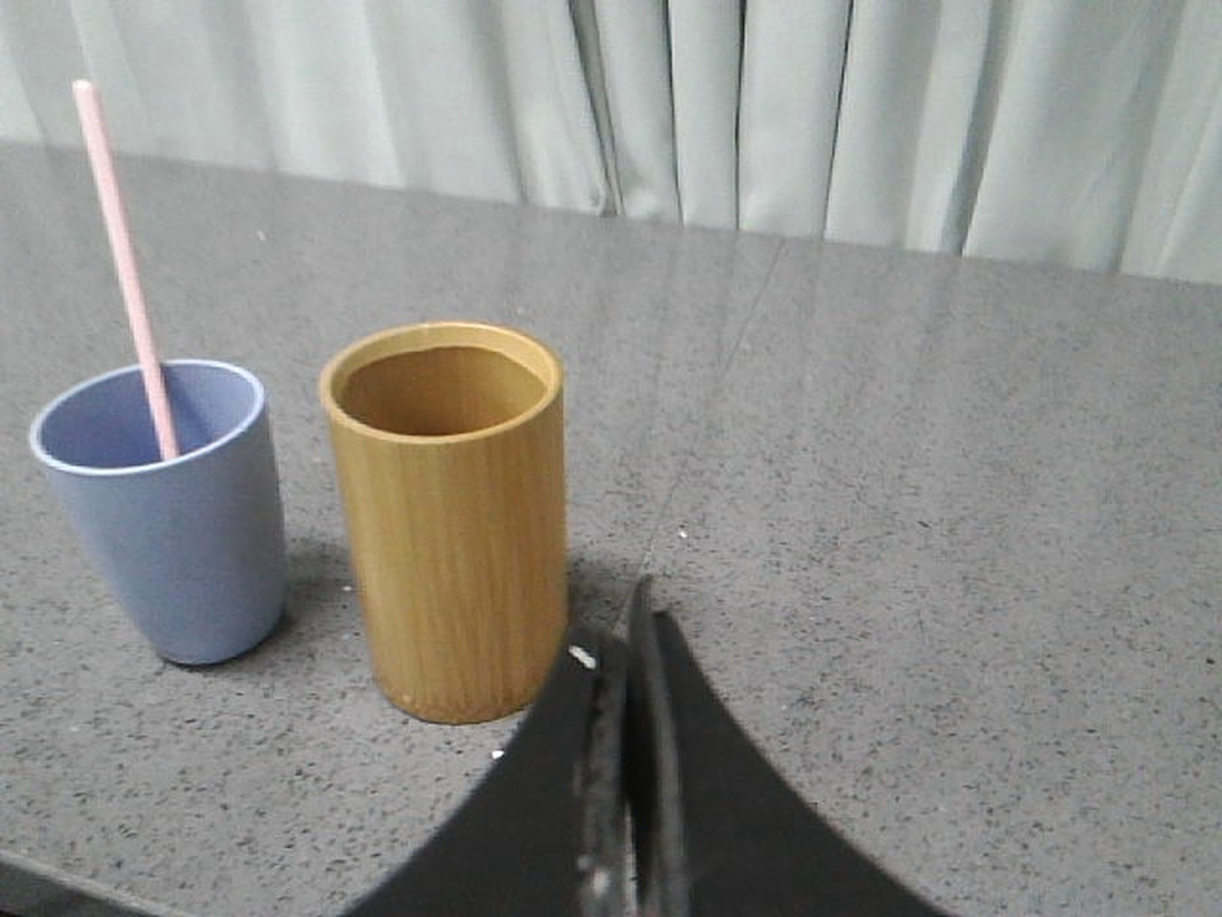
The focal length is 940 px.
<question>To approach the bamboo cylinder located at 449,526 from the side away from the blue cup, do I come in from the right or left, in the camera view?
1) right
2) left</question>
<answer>1)</answer>
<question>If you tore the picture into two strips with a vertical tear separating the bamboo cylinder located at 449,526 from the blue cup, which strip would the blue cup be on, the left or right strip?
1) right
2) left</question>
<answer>2)</answer>
